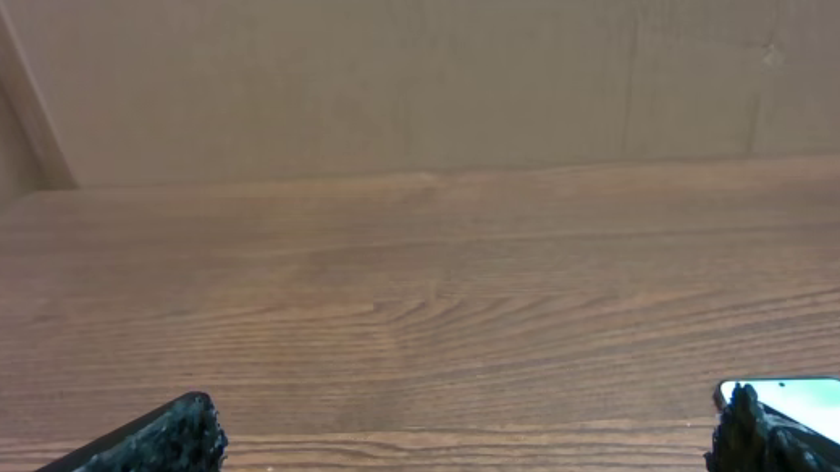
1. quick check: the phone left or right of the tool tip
Right
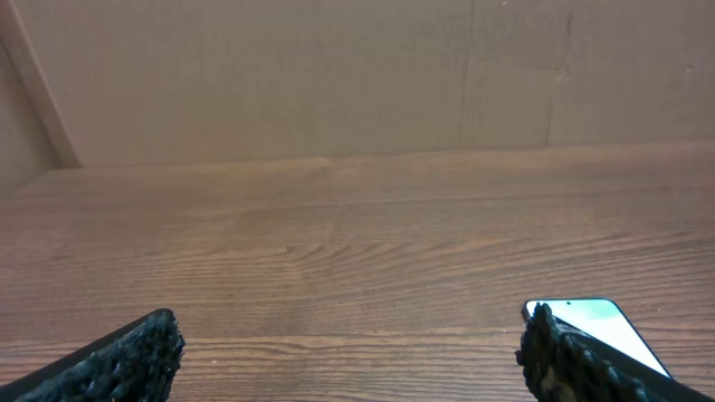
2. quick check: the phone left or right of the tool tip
Right
